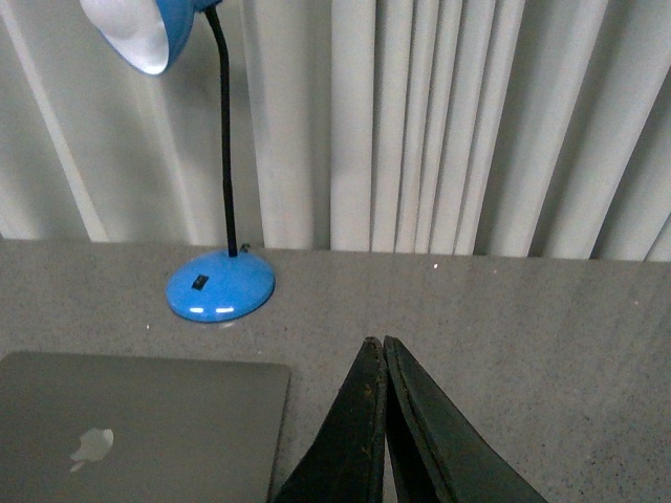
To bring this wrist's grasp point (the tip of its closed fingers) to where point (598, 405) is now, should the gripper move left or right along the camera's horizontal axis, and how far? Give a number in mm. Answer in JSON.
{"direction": "right", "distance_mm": 244}

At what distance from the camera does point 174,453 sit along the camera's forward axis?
349 mm

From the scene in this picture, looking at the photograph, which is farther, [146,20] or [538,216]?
[538,216]

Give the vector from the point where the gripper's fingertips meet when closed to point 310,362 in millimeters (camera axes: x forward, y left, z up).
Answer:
(347, 35, -91)

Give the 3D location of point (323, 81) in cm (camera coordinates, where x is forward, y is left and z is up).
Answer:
(52.9, 1.6, 22.3)

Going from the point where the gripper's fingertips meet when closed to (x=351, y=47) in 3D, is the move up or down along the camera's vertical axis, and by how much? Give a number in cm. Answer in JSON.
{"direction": "up", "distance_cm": 25.4}

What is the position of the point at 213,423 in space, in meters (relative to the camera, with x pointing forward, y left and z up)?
(0.373, 0.110, -0.150)

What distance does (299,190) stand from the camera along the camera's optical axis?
0.586 meters

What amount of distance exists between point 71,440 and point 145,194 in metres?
0.396

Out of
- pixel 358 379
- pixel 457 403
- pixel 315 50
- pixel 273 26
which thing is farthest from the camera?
pixel 315 50

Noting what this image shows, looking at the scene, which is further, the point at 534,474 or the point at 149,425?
the point at 149,425

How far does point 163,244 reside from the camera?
25.45 inches

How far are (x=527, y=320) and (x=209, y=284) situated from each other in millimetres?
391

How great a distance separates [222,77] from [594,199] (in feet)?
1.639

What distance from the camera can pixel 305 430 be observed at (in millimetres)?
379

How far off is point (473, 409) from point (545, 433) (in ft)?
0.210

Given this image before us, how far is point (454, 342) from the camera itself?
47.2 centimetres

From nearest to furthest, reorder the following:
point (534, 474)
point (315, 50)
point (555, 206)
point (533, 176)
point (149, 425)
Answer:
point (534, 474) → point (149, 425) → point (315, 50) → point (533, 176) → point (555, 206)

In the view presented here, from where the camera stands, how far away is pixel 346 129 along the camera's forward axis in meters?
0.520

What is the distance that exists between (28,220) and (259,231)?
365 millimetres

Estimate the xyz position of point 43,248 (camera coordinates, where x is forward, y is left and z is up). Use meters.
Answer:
(0.641, 0.454, 0.012)

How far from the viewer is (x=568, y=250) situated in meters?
0.616

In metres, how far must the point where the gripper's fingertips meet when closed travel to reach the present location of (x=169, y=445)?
0.328

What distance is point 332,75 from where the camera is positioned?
0.494 metres

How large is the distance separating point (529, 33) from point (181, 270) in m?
0.517

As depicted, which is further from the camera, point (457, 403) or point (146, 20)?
point (457, 403)

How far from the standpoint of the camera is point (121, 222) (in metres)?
0.648
